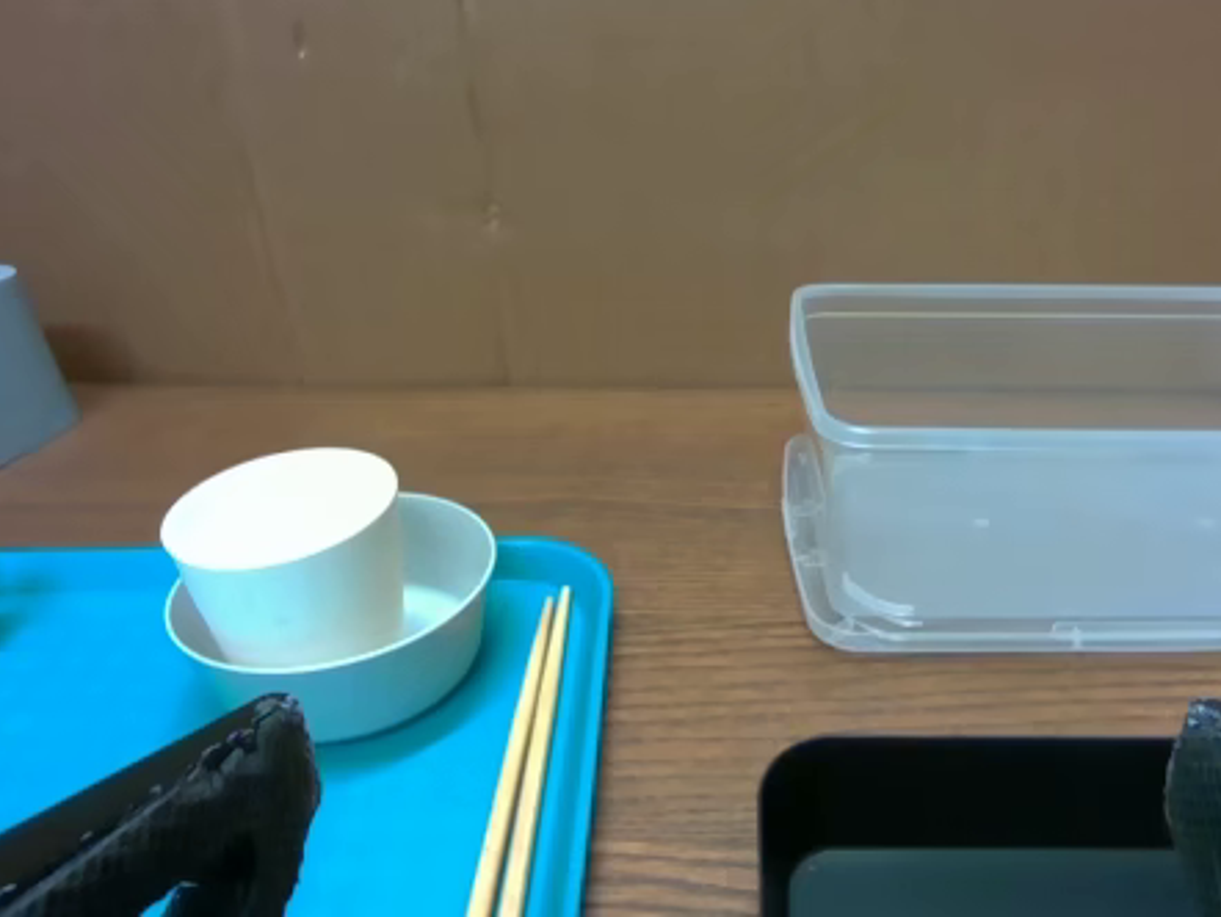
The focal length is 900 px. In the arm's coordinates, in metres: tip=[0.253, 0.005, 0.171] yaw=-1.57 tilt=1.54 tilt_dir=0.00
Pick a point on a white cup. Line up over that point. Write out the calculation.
White cup: at (283, 531)
Going straight down, the gripper lands: below the picture
Error right in the picture ≈ -0.161 m
Error up in the picture ≈ 0.193 m
Picture right, in the arm's axes = (cos(yaw), sin(yaw)) = (cos(-1.57), sin(-1.57)) = (0.001, -1.000)
Picture up, in the arm's axes = (-sin(yaw), cos(yaw)) = (1.000, 0.001)
Move = error right × picture right + error up × picture up = -0.161 × (0.001, -1.000) + 0.193 × (1.000, 0.001) = (0.193, 0.161) m
Target = tip + move = (0.253, 0.005) + (0.193, 0.161) = (0.446, 0.166) m
Distance to move = √(0.193² + 0.161²) = 0.251 m
Lined up already (within 0.02 m)? 0.251 ≥ 0.02, so no
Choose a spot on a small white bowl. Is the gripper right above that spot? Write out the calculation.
Small white bowl: at (368, 691)
Going straight down, the gripper lands: below the picture
Error right in the picture ≈ -0.133 m
Error up in the picture ≈ 0.173 m
Picture right, in the arm's axes = (cos(yaw), sin(yaw)) = (cos(-1.57), sin(-1.57)) = (0.001, -1.000)
Picture up, in the arm's axes = (-sin(yaw), cos(yaw)) = (1.000, 0.001)
Move = error right × picture right + error up × picture up = -0.133 × (0.001, -1.000) + 0.173 × (1.000, 0.001) = (0.173, 0.133) m
Target = tip + move = (0.253, 0.005) + (0.173, 0.133) = (0.426, 0.138) m
Distance to move = √(0.173² + 0.133²) = 0.218 m
Lined up (within 0.02 m)? 0.218 ≥ 0.02, so no
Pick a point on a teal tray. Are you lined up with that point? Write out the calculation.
Teal tray: at (17, 727)
Going straight down, the gripper lands: below the picture
Error right in the picture ≈ -0.276 m
Error up in the picture ≈ 0.180 m
Picture right, in the arm's axes = (cos(yaw), sin(yaw)) = (cos(-1.57), sin(-1.57)) = (0.001, -1.000)
Picture up, in the arm's axes = (-sin(yaw), cos(yaw)) = (1.000, 0.001)
Move = error right × picture right + error up × picture up = -0.276 × (0.001, -1.000) + 0.180 × (1.000, 0.001) = (0.180, 0.276) m
Target = tip + move = (0.253, 0.005) + (0.180, 0.276) = (0.433, 0.281) m
Distance to move = √(0.180² + 0.276²) = 0.330 m
Lined up (within 0.02 m)? 0.330 ≥ 0.02, so no
